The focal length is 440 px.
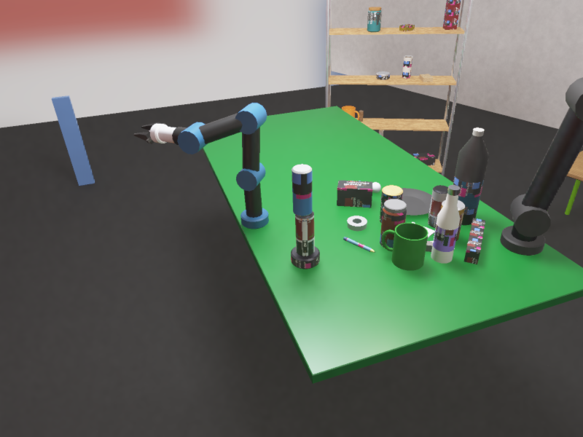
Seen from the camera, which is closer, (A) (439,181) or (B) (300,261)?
(B) (300,261)

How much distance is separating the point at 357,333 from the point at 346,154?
1083mm

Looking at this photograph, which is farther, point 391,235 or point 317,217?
point 317,217

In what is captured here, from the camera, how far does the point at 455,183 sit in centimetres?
139.1

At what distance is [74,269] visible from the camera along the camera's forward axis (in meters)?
2.62

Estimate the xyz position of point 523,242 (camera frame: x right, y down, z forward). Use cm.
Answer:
(68.0, 6.9, 128.2)

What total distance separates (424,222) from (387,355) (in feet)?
1.93

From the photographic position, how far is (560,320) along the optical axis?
2139mm

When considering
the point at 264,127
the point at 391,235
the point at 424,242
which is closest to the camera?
the point at 424,242

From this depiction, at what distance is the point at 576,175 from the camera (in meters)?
2.46

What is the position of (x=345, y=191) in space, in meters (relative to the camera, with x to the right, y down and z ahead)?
(0.190, -0.096, 1.530)

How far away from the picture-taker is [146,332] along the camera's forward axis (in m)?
2.16

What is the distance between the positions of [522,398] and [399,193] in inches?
42.79

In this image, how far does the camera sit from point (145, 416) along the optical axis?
69.50 inches

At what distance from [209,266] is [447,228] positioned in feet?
5.53

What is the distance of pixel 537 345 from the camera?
2.01 m

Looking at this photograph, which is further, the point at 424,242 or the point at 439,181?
the point at 439,181

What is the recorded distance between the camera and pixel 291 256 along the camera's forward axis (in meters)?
1.26

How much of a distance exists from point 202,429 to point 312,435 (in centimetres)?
43.0

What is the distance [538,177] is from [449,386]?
104.1 cm

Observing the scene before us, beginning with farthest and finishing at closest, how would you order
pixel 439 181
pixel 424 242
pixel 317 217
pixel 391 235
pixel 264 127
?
1. pixel 264 127
2. pixel 439 181
3. pixel 317 217
4. pixel 391 235
5. pixel 424 242

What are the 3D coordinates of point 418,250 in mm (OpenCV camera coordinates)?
(351, 87, 1206)

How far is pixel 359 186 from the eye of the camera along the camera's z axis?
1.53m
